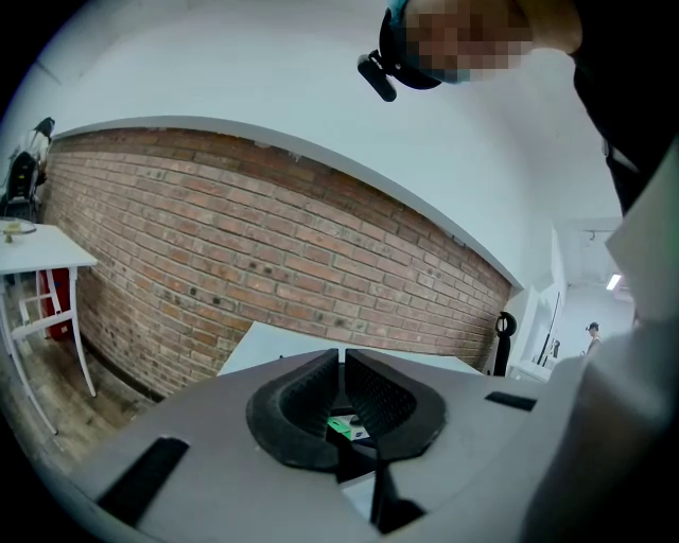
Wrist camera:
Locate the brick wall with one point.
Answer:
(x=266, y=256)
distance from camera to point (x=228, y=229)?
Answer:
Around 519 millimeters.
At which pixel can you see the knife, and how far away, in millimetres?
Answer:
Can't see any knife.
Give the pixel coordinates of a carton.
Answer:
No carton in this image.
